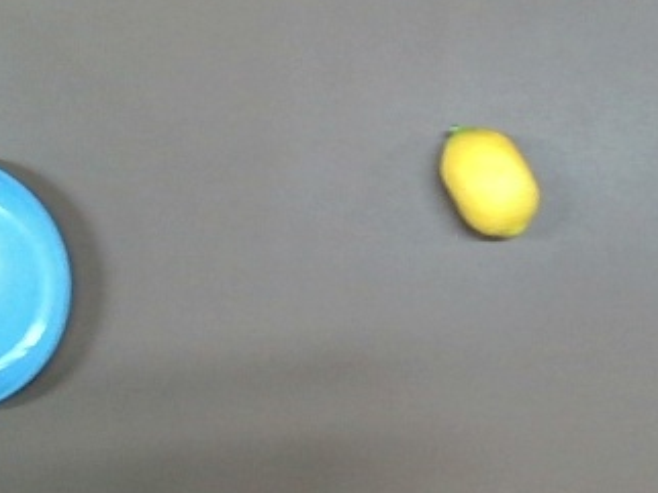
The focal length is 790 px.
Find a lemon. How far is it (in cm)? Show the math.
Pixel: (489, 181)
Edges: (462, 128), (515, 234)
Size in the image = √((515 − 462)² + (234 − 128)²) = 119 px
Actual size ≈ 8.7 cm
Distance from the camera = focal length × actual size / size in the image = 790 × 8.7 / 119 = 57.8 cm
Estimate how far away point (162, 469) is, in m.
0.624
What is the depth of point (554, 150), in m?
0.621
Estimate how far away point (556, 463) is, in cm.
62.9
